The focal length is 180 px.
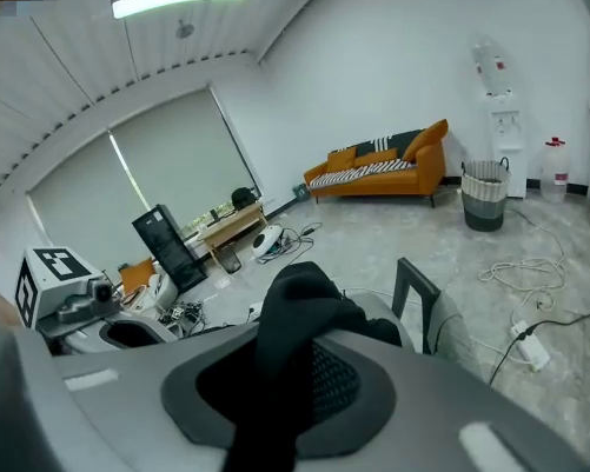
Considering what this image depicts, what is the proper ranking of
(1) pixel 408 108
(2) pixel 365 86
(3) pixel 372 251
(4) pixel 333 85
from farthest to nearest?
(4) pixel 333 85
(2) pixel 365 86
(1) pixel 408 108
(3) pixel 372 251

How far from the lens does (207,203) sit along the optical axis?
107.58 inches

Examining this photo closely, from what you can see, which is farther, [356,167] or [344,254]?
[356,167]

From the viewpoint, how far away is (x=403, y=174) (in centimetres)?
147.9

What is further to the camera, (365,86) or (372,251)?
(365,86)

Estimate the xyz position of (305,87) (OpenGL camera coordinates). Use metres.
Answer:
(0.202, 2.291, -2.295)

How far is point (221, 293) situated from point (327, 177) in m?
2.007

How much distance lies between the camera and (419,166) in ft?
4.287

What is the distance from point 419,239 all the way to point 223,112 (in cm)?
321.7

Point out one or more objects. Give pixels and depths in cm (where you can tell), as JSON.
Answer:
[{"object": "orange sofa", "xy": [382, 170], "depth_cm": 173.6}, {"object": "bin", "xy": [484, 210]}]

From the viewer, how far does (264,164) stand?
2.954 metres

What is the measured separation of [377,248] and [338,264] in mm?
328

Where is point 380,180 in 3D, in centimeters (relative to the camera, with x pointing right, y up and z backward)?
(87.3, 55.5, -168.5)

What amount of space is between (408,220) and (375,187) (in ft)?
1.702

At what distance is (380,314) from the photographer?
0.456 meters

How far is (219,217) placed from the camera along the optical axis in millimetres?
2890

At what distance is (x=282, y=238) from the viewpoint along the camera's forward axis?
1919mm

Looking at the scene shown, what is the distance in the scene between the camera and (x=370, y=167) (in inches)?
78.02
